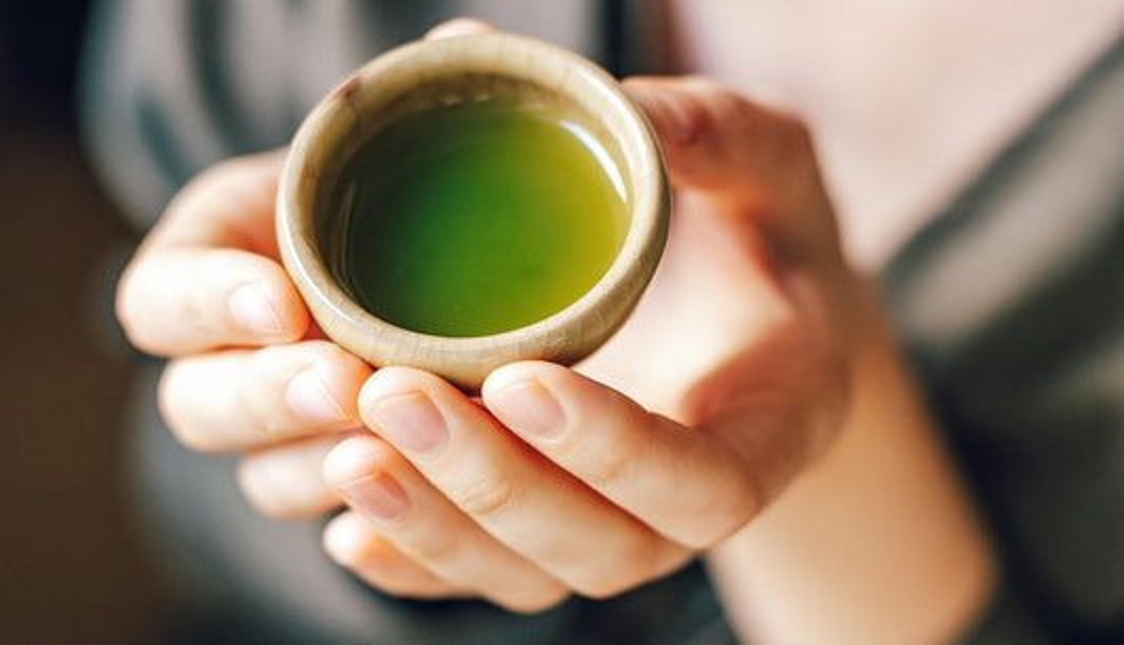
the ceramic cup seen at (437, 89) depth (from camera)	30.2 cm
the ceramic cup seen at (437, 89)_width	7.1 cm
